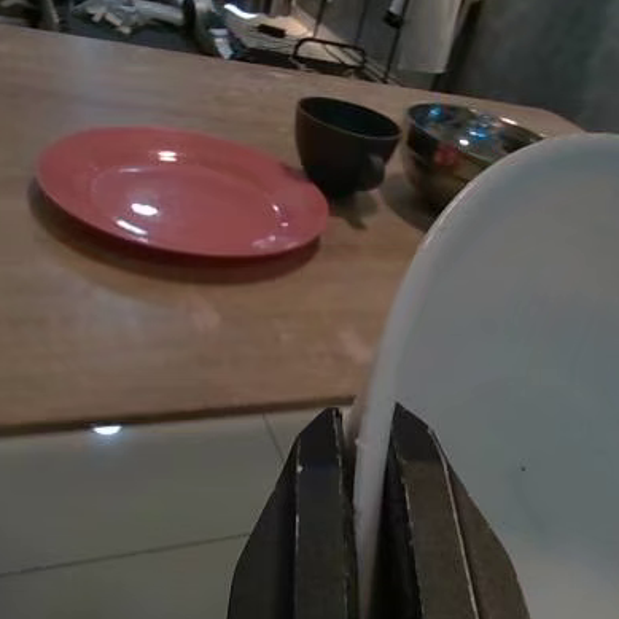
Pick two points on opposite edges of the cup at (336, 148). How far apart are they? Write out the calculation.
Real span: about 8.2 cm
Endpoints: (294, 134), (383, 164)
Span in pixels = sqrt((383 - 294)^2 + (164 - 134)^2) = 94 px
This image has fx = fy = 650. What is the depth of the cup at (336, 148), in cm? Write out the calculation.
Distance = focal length * real span / span in pixels = 650 * 8.2 / 94 = 56.7 cm
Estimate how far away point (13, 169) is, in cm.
42.6
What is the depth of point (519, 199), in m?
0.116
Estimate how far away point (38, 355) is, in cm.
29.5
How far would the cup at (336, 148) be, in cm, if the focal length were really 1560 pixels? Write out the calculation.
Distance = focal length * real span / span in pixels = 1560 * 8.2 / 94 = 136.1 cm
